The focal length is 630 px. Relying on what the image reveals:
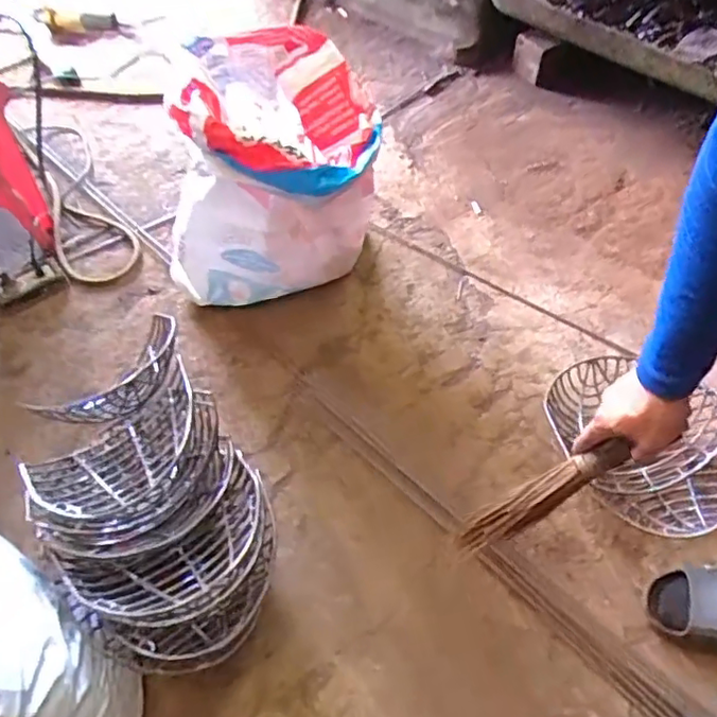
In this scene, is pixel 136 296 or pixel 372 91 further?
pixel 372 91

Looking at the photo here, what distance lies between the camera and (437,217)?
1387mm

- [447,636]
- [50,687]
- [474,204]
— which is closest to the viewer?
[50,687]

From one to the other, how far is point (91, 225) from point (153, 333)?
12.13 inches

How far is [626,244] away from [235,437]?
2.947ft

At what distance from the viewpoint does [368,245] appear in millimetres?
1309

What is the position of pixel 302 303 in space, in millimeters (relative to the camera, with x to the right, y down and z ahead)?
(-108, -106, 1223)

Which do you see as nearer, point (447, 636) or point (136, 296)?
point (447, 636)

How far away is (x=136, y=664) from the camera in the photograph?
0.777 meters

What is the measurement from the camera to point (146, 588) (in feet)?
2.763

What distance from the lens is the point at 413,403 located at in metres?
1.109

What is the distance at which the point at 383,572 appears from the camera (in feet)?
3.102

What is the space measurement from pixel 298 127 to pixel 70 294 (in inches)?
21.31

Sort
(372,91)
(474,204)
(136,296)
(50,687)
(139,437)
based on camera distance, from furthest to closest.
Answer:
(372,91) → (474,204) → (136,296) → (139,437) → (50,687)

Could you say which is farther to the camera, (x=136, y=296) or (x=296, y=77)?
(x=136, y=296)

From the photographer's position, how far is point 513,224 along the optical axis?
138.3cm

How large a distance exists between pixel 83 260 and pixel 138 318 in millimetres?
177

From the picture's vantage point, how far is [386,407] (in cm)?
110.4

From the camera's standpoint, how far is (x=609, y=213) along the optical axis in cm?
138.2

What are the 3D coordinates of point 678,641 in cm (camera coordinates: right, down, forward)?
(44.6, 39.4, 88.2)

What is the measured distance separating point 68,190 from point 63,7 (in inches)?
20.52

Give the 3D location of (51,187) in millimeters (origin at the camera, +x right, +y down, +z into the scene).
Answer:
(-642, -358, 1321)

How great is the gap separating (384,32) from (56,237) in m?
1.027
